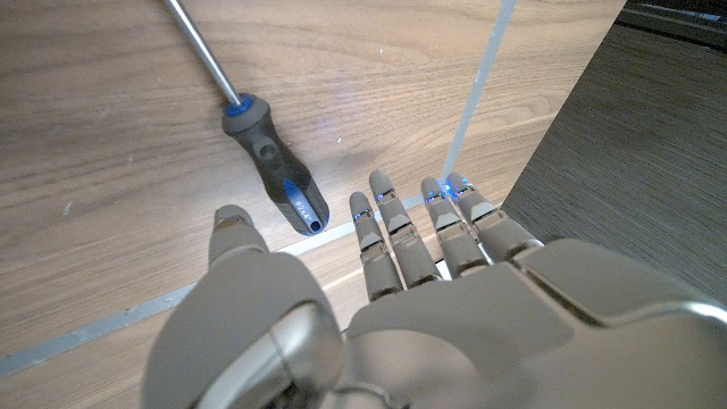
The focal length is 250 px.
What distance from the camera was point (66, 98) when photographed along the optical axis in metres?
0.102

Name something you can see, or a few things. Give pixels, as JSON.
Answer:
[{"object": "screwdriver", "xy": [267, 148]}]

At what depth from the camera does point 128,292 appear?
0.165 metres

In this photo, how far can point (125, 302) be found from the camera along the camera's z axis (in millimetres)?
169

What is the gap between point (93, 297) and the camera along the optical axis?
6.14 inches
